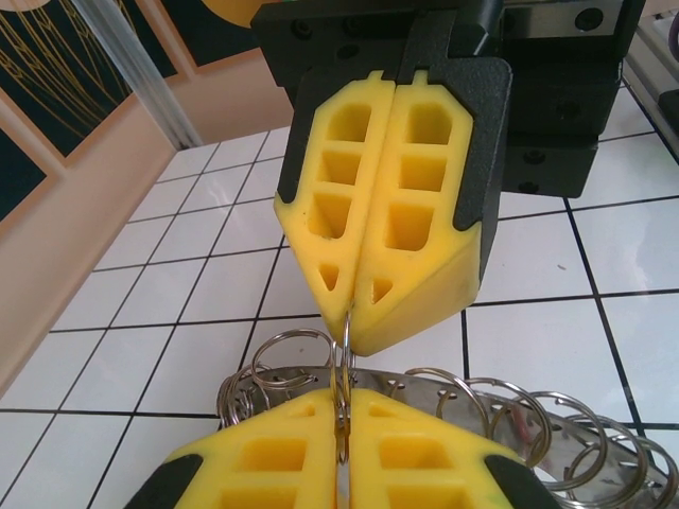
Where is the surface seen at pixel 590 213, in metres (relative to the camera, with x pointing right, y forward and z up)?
(0.228, 0.375, 0.039)

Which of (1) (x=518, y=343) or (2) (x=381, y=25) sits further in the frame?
(1) (x=518, y=343)

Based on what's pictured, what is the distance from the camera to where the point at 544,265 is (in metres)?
0.35

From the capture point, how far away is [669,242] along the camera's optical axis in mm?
330

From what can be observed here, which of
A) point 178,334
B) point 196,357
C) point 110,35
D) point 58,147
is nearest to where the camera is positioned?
point 196,357

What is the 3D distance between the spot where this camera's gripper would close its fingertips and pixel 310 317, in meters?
0.31

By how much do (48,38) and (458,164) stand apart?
2.453 feet

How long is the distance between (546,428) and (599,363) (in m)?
0.08

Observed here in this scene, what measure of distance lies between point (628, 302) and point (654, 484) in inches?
5.08

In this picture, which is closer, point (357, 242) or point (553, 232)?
point (357, 242)

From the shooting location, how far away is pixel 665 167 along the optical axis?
38.4cm

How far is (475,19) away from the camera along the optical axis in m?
0.10

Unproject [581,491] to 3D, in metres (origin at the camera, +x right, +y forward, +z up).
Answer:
(0.135, 0.229, -0.129)

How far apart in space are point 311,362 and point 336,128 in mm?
286

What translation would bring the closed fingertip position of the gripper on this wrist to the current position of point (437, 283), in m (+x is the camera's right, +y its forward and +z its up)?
(0.021, 0.000, 0.028)

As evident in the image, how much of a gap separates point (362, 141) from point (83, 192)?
0.66 meters

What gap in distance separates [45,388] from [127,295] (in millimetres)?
130

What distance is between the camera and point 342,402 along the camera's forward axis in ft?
0.28

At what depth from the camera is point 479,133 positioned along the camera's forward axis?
0.09m

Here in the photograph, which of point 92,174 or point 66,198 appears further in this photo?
point 92,174

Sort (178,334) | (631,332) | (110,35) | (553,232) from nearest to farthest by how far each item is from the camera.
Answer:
(631,332), (553,232), (178,334), (110,35)

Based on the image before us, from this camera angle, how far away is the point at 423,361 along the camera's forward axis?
33.0cm

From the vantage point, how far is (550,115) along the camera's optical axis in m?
0.12

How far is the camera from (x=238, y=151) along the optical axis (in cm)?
69.9

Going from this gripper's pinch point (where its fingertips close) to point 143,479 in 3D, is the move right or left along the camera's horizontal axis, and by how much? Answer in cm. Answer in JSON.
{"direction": "left", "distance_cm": 15.9}

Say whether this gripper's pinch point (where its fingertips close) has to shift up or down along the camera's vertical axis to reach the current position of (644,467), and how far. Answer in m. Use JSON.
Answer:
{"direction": "down", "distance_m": 0.078}

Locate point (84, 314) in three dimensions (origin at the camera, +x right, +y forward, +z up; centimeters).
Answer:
(-31.6, 52.0, -7.2)
